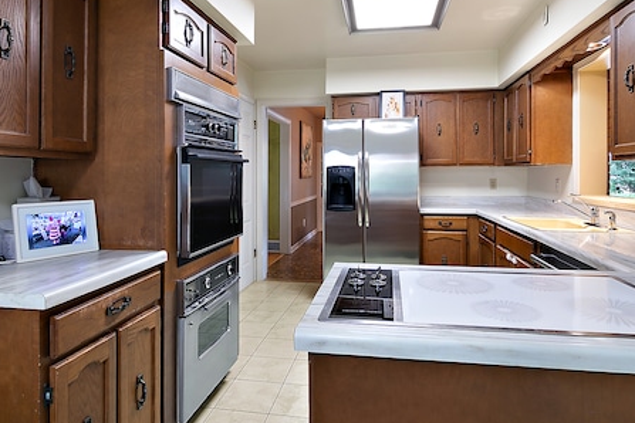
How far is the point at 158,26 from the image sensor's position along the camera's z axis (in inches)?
68.8

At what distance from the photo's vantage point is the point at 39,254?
1.63 metres

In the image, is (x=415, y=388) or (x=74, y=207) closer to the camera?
(x=415, y=388)

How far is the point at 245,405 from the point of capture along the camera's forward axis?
7.29 ft

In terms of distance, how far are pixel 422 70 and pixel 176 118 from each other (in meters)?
2.88

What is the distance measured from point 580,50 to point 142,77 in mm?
2559

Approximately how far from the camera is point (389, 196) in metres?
3.66

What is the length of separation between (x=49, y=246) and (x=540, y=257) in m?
2.50

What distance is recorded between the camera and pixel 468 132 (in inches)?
157

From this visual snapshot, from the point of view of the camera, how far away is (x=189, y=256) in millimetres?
1886

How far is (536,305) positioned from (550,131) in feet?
8.88

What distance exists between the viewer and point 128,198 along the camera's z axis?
5.97 ft

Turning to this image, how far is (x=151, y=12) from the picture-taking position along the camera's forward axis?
175 centimetres

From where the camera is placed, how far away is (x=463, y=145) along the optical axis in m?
4.00

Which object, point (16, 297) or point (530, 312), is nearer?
point (530, 312)

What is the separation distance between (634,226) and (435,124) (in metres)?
2.00

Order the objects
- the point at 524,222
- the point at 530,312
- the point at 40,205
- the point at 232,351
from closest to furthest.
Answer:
1. the point at 530,312
2. the point at 40,205
3. the point at 232,351
4. the point at 524,222

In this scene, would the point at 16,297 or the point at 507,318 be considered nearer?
the point at 507,318

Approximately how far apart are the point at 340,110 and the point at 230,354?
270 cm

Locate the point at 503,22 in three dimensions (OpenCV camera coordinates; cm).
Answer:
(149, -152, 308)

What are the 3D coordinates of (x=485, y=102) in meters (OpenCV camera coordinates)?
(1.69, -1.10, 3.94)

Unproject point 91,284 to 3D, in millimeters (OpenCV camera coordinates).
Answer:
(-746, 238, 1365)

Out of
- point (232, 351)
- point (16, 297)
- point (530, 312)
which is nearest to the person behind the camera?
point (530, 312)
